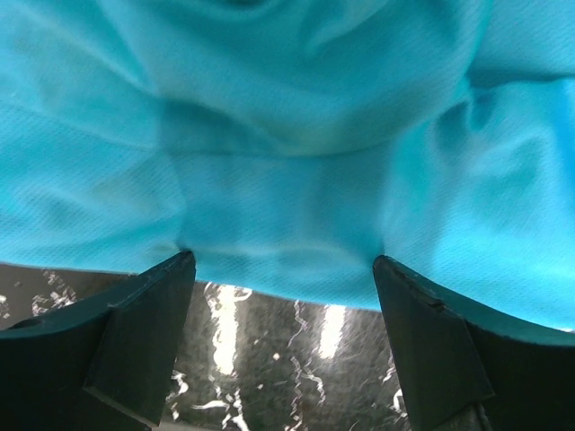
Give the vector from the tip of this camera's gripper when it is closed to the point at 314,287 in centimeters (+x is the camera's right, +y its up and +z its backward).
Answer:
(1.3, -1.1, -0.3)

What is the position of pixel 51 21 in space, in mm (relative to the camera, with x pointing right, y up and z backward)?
(-68, 57, -100)

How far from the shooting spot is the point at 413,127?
0.116 metres

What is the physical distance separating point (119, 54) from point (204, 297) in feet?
0.379

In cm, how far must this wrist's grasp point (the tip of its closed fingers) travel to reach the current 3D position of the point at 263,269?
0.9

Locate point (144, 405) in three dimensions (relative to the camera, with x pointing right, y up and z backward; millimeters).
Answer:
(-41, -53, -99)

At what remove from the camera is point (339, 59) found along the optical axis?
10.5cm

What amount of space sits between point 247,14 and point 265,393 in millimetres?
199

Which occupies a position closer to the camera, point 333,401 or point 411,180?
point 411,180

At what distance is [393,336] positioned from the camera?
0.411 ft

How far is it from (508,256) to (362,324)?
74 millimetres

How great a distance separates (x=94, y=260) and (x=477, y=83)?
0.159 metres

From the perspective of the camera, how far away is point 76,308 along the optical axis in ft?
0.281

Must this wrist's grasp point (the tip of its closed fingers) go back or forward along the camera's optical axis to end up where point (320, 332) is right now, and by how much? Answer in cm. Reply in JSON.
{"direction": "forward", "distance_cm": 3.3}

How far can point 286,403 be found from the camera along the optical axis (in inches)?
8.45

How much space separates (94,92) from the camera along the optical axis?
111 millimetres

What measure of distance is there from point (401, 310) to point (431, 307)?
0.025 m

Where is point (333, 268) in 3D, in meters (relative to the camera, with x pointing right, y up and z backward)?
(0.019, -0.021, -0.148)

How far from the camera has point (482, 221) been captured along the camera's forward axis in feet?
0.431

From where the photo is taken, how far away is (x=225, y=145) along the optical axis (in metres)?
0.124

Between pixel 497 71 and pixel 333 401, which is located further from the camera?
pixel 333 401

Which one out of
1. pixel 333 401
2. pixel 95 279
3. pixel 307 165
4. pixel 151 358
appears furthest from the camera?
pixel 333 401

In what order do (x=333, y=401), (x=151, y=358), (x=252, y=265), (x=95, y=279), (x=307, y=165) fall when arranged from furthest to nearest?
(x=333, y=401) → (x=95, y=279) → (x=252, y=265) → (x=307, y=165) → (x=151, y=358)

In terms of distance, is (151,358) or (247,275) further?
(247,275)

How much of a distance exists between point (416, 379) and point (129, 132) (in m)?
0.121

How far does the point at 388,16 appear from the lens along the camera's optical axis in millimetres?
98

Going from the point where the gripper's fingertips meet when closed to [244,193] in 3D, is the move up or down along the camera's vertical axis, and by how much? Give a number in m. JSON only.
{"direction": "up", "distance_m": 0.029}
